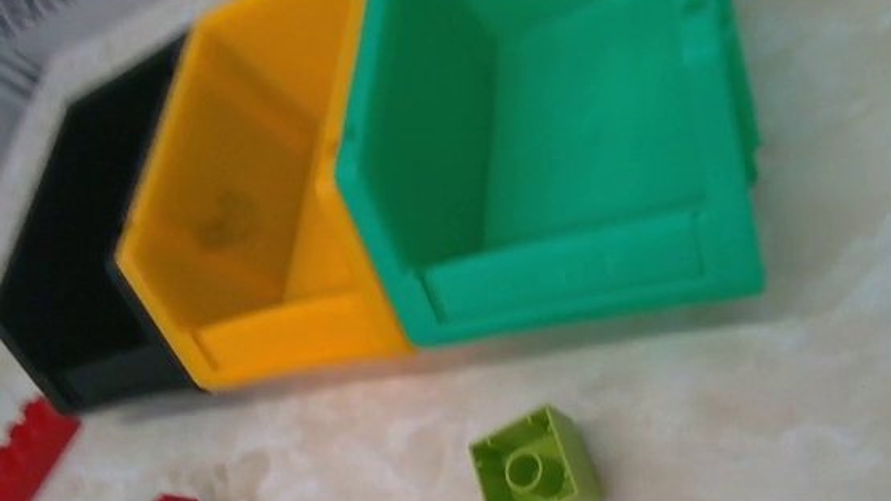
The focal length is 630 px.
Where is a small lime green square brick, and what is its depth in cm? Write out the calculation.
Location: (533, 466)
Endpoints: (483, 495), (587, 451)
Size in the image = √((587 - 483)² + (495 - 451)²) = 113 px
Real size ≈ 3.6 cm
Depth = focal length × real size / size in the image = 630 × 3.6 / 113 = 20.1 cm
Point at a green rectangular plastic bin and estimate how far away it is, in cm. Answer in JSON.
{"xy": [548, 169], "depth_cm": 26.3}
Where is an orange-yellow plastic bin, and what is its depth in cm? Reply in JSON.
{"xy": [241, 254], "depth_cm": 30.1}
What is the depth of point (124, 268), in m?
0.259
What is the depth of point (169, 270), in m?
0.268
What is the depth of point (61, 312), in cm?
33.9
